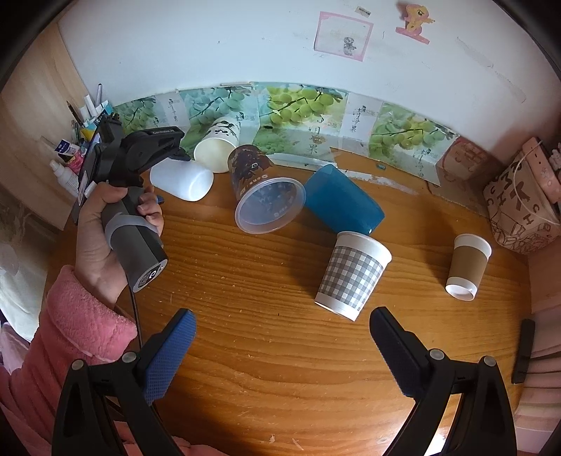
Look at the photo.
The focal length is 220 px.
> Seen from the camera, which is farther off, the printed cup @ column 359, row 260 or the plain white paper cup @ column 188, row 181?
The plain white paper cup.
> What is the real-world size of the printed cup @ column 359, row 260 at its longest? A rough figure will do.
9cm.
